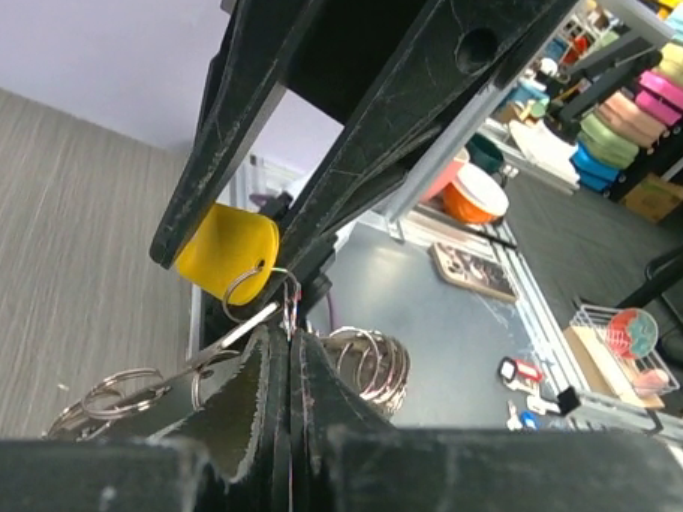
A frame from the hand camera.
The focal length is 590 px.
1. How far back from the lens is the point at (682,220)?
4.87 m
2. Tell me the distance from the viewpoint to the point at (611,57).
1.26 m
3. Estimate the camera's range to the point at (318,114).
0.77 m
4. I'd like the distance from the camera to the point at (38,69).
0.65 m
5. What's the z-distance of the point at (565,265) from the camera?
3.35 m
